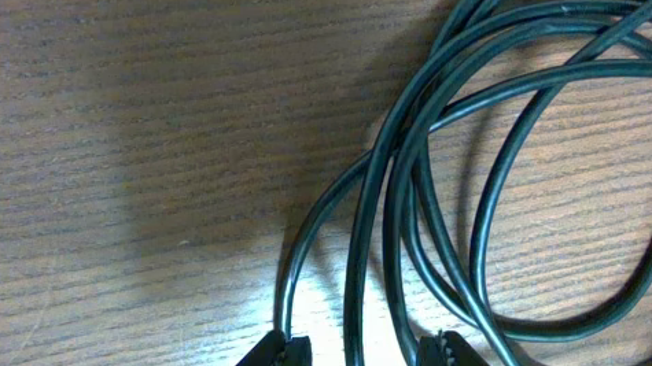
**Question:** From where this photo was taken, how far away is the point at (65,169)? Reply in plain English.
**Answer:** It's 11.8 cm away.

**Question:** Distance between the point at (221,320) and the point at (336,233) please
Reply in plain English.
**Answer:** 4.0 cm or so.

**Question:** Estimate the true distance between the point at (476,177) and the point at (428,240). Reply in plain English.
**Answer:** About 2.4 cm apart.

**Question:** depth of the point at (336,233)
Reply in plain English.
**Answer:** About 12.7 cm.

**Question:** does the point at (80,258) exceed 20 cm in distance from the camera
Reply YES or NO.
**Answer:** NO

**Question:** Any idea how far the point at (65,169) is from the point at (80,258)? Reply in plain English.
**Answer:** I'd say 2.3 cm.

